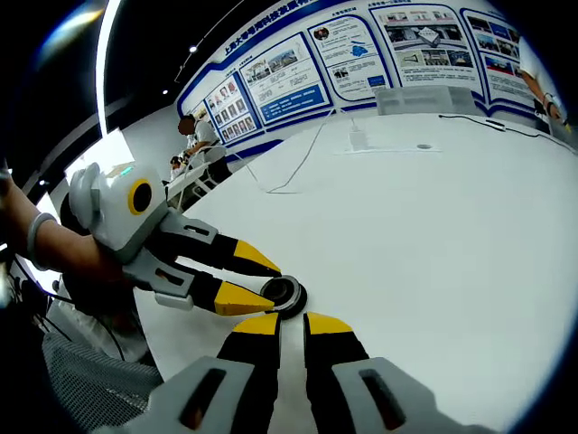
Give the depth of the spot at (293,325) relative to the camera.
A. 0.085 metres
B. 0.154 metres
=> B
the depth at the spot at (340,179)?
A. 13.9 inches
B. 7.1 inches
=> A
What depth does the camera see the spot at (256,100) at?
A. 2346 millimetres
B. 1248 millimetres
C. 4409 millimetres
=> A
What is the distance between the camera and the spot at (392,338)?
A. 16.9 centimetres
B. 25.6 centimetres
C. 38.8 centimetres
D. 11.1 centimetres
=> D
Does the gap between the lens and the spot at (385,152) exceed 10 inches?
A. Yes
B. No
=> A
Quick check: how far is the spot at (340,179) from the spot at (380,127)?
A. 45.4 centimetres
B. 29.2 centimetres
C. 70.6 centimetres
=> A
